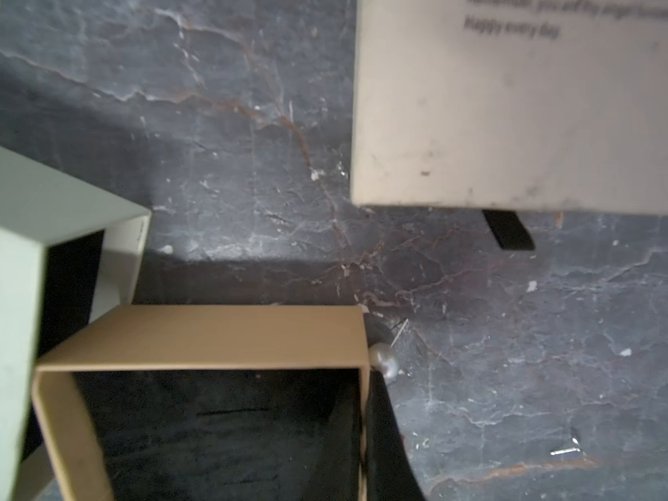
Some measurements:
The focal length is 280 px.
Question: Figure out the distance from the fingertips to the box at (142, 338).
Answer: About 2.8 inches.

